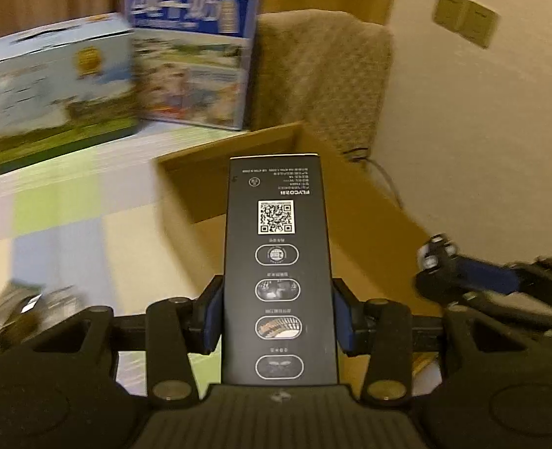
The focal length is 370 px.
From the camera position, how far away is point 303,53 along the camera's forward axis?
73.2cm

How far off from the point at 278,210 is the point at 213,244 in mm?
337

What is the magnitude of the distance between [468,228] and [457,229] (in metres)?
0.034

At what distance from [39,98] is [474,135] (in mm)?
872

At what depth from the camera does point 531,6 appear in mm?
504

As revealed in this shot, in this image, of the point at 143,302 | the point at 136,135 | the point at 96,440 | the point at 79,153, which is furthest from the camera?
the point at 136,135

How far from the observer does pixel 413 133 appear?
0.902 metres

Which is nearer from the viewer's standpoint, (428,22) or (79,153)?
(79,153)

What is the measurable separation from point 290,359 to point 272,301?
0.076 ft

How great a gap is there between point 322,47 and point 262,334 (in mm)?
759

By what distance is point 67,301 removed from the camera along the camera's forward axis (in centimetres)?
35.8

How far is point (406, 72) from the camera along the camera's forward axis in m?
0.852

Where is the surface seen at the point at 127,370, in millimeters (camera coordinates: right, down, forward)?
(-157, 157, 348)

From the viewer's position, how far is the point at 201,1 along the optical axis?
0.492 metres

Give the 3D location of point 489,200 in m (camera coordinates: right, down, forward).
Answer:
(0.500, -0.049, 0.758)

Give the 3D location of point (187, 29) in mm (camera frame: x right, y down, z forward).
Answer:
(-145, -314, 526)

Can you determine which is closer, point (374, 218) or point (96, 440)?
point (96, 440)

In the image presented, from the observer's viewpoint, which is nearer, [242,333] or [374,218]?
[242,333]

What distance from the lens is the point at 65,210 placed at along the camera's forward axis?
1.556 ft

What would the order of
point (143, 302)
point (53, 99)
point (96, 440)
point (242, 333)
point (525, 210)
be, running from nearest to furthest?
point (96, 440) → point (242, 333) → point (143, 302) → point (53, 99) → point (525, 210)

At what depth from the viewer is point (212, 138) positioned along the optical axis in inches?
25.29

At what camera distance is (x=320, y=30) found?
719mm

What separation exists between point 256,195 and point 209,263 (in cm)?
17.2
